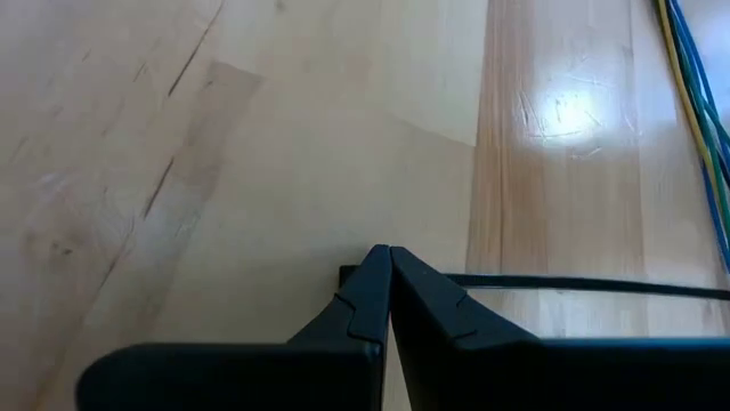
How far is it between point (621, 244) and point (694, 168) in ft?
0.240

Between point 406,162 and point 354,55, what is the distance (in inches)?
1.63

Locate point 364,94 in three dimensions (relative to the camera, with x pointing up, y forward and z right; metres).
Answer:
(0.038, 0.127, 0.000)

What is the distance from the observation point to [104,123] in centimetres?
9.5

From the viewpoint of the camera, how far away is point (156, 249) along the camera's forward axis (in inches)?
3.77

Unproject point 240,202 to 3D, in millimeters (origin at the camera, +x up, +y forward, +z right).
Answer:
(1, 105, -35)

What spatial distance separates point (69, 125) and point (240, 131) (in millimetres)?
41

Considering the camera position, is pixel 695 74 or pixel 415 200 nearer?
pixel 415 200

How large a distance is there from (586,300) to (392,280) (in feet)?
0.339

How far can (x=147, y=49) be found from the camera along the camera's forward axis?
10.2cm

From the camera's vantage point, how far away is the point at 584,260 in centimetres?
15.0

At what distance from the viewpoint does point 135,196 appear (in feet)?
0.313

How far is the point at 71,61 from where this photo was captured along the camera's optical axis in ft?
0.310

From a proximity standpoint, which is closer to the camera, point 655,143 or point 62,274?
point 62,274

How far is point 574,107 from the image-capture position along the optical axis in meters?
0.164

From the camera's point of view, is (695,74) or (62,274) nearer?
(62,274)

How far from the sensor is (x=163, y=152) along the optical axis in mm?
100
